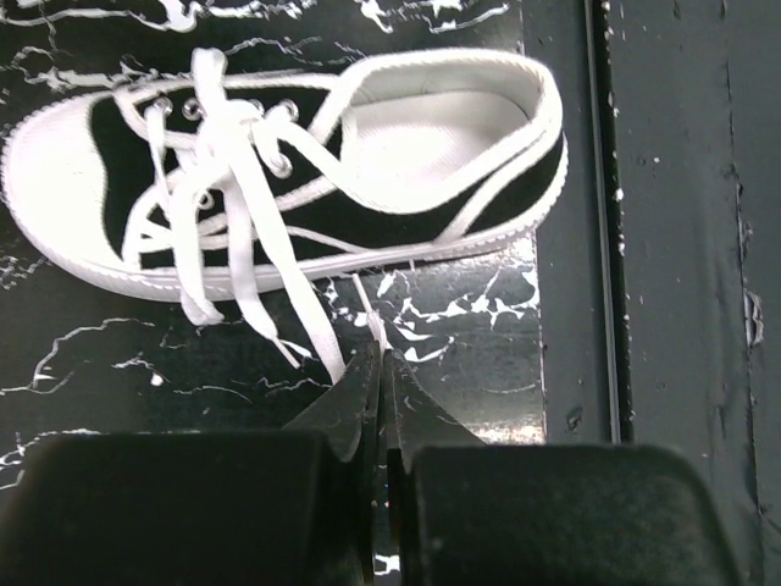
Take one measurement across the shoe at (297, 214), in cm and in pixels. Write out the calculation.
Real size ~ 22.6 cm
Edge pixels: (14, 214), (544, 214)
Apparent size = 544 - 14 = 530 px
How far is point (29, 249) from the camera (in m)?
0.240
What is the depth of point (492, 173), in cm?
16.8
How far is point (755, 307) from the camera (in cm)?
23.9
